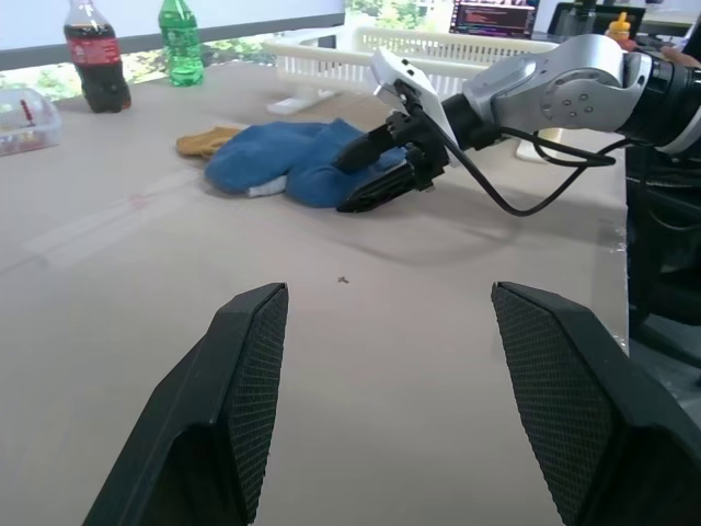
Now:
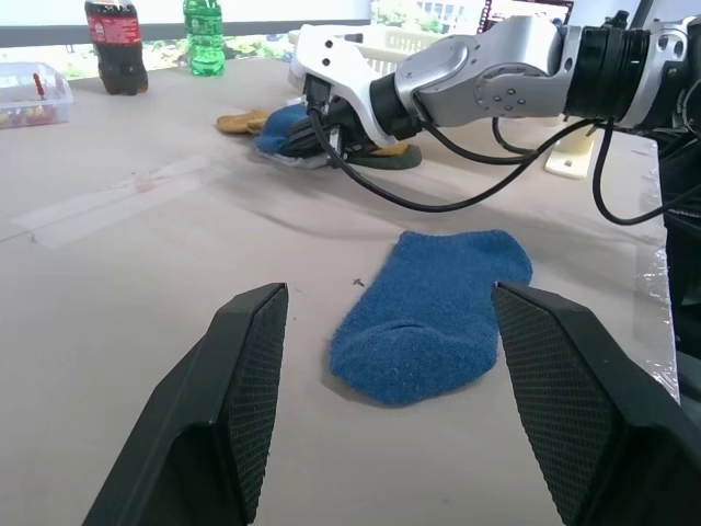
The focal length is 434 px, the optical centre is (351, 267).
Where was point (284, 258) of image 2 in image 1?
[274, 262]
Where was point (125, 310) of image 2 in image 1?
[135, 322]
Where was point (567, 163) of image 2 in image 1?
hidden
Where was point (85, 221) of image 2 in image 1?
[88, 242]
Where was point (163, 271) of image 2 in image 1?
[165, 283]
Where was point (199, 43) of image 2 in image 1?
[177, 54]
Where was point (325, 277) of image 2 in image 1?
[314, 278]
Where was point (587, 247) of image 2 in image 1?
[554, 230]
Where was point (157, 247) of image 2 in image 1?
[157, 261]
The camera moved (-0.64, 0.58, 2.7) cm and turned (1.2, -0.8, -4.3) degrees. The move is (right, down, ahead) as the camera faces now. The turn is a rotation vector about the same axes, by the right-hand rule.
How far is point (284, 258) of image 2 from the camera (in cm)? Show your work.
In image 1: (274, 262)
Lens distortion: small
Without the rotation = (274, 262) rotated by (-1.2, 0.8, 4.3) degrees = (280, 266)
Shift in y = 266 - 258 = 8 px, too small to triangulate
Depth by eye ~ 28.8 cm
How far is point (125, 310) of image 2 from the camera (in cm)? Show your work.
In image 1: (135, 322)
Lens distortion: small
Without the rotation = (135, 322) rotated by (-1.2, 0.8, 4.3) degrees = (138, 315)
Shift in x = 138 - 125 = 13 px
Pixels from centre = 138 - 351 = -213 px
Depth = (focal length * move right - pixels from centre * move ahead) / shift = (434 * (-0.64) - (-213) * 2.7) / 13 = (-277.76 - (-575.1)) / 13 = 297.34 / 13 = 22.9 cm
